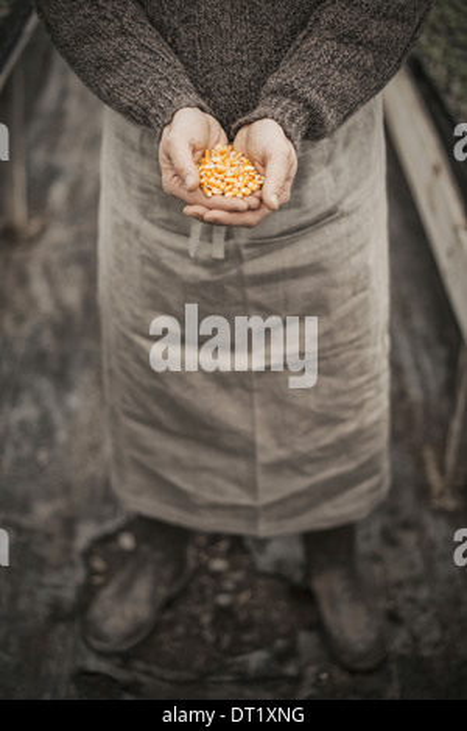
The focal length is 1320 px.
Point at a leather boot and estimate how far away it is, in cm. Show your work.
Location: (344, 599)
Opposite edges: (323, 530), (368, 670)
Span in pixels = sqrt((368 - 323)**2 + (670 - 530)**2) = 147 px
Actual span ~ 25.3 cm
Distance from the camera = focal length * actual span / span in pixels = 1320 * 25.3 / 147 = 227.2 cm
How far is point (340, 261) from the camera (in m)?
1.954
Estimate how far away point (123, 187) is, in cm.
195.0
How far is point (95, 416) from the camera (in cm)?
275.4
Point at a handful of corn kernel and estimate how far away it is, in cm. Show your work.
Location: (228, 173)
Opposite edges: (198, 162), (262, 184)
Span in pixels = sqrt((262 - 198)**2 + (184 - 162)**2) = 68 px
Actual span ~ 8.8 cm
Distance from the camera = focal length * actual span / span in pixels = 1320 * 8.8 / 68 = 170.8 cm
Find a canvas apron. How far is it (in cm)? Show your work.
Location: (263, 275)
Opposite edges: (248, 533), (304, 144)
Span in pixels = sqrt((304 - 248)**2 + (533 - 144)**2) = 393 px
Actual span ~ 61.3 cm
Distance from the camera = focal length * actual span / span in pixels = 1320 * 61.3 / 393 = 205.9 cm
